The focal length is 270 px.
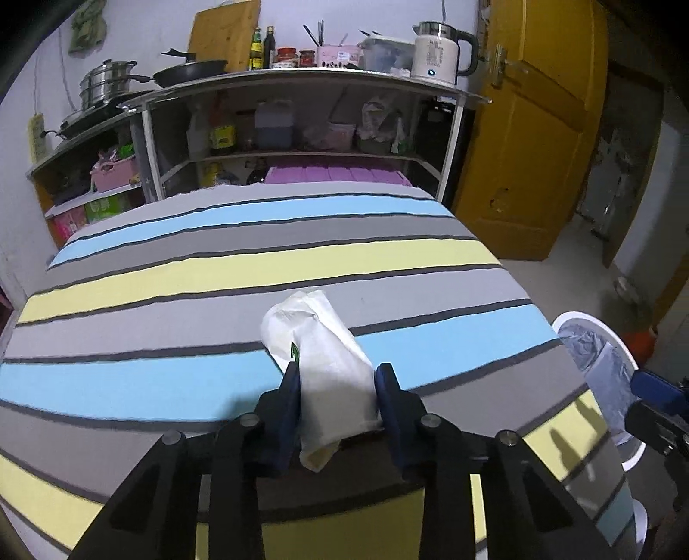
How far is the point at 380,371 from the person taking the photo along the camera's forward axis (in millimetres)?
111

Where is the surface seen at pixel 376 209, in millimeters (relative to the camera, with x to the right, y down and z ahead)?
(41, -109, 300)

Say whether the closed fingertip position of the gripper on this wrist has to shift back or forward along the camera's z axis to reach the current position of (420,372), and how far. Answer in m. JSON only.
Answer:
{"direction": "forward", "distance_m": 0.024}

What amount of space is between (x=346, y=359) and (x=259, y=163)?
114.5 cm

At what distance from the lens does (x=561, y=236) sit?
1.652 meters

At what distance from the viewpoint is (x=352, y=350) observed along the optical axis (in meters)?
0.124

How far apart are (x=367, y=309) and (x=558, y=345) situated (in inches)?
7.01

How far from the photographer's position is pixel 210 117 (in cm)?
77.3

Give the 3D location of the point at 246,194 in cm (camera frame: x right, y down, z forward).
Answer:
(-12.1, -13.7, 30.5)

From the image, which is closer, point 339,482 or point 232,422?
point 232,422

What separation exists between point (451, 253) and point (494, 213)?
39.52 inches

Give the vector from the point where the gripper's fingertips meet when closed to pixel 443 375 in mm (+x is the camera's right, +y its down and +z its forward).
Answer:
(65, 12, 23)

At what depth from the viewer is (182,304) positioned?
0.580ft

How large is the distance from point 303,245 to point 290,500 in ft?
0.665

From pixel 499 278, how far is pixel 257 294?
0.226 m

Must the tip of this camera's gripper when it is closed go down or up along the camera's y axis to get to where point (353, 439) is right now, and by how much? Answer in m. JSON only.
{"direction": "down", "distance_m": 0.037}

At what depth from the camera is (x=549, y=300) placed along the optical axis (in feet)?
3.392

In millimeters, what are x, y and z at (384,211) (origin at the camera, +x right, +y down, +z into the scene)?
(51, -106, 298)

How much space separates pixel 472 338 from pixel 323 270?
12.8 cm

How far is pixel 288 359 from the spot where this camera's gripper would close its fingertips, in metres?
0.027

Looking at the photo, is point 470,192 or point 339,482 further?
point 470,192

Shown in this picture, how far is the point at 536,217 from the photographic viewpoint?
1.033 meters

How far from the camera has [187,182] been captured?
3.128 feet

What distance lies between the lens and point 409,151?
1013 mm

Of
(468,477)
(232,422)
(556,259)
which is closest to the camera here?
(468,477)

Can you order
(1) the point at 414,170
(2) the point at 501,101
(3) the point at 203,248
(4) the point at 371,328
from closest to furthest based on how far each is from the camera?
(4) the point at 371,328, (3) the point at 203,248, (2) the point at 501,101, (1) the point at 414,170

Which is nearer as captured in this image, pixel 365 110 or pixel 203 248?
pixel 203 248
